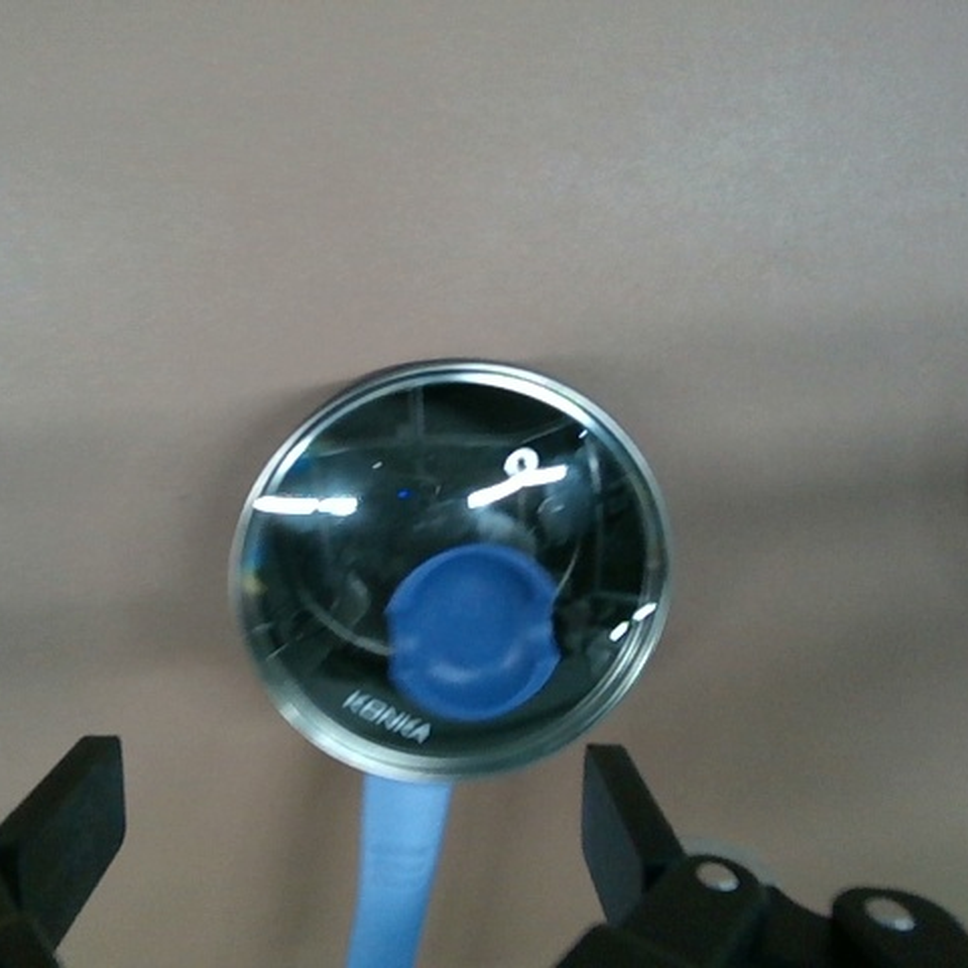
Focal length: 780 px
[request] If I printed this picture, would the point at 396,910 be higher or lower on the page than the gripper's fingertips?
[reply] Lower
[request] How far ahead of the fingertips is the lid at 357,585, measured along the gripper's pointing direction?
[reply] 5.8 inches
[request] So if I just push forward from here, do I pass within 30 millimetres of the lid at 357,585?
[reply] Yes
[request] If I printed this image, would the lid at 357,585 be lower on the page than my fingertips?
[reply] No
